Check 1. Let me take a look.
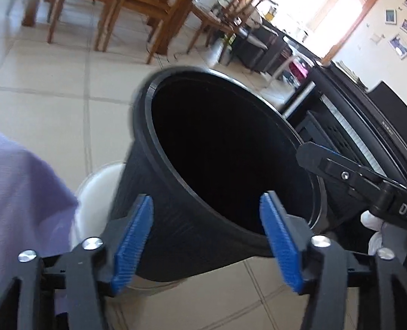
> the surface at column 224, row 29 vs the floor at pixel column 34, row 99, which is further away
the surface at column 224, row 29
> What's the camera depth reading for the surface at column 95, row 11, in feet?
~6.3ft
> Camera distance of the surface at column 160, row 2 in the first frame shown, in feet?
~4.8ft
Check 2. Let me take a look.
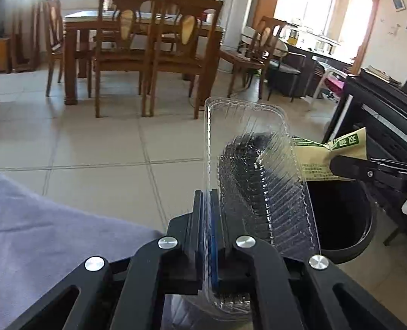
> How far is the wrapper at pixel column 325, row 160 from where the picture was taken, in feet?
~0.7ft
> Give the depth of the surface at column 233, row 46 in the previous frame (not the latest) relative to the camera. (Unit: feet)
~9.1ft
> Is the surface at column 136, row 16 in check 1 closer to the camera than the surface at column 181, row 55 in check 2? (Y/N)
N
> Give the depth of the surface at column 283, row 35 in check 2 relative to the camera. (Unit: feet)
~9.2ft
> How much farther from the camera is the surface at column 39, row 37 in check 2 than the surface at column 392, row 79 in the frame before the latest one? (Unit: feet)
3.3ft
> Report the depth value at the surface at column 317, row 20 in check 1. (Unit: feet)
~11.8ft
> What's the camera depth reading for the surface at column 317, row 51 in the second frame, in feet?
~9.6ft
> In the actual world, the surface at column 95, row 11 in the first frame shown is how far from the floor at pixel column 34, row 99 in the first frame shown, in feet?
~5.4ft
